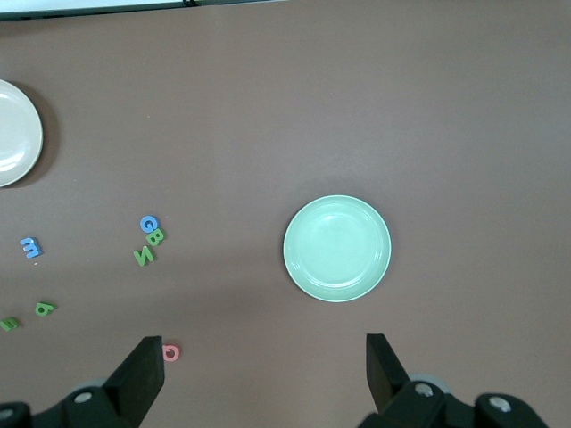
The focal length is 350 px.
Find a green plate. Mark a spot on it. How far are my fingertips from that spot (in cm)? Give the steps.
Where the fingertips would meet: pixel (264, 341), depth ~ 16.4 cm
Green plate: pixel (337, 248), depth ~ 65.3 cm
Forward = object depth - fingertip depth = 65.3 - 16.4 = 48.9 cm
Right of the fingertips ~ 10.5 cm
Down from the fingertips ~ 0.2 cm
Straight-line distance = sqrt(forward**2 + right**2 + down**2) = sqrt(48.9**2 + 10.5**2 + 0.2**2) = 50.0 cm
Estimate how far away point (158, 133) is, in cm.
64.4
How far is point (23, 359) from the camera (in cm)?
66.2
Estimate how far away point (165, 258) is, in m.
0.655
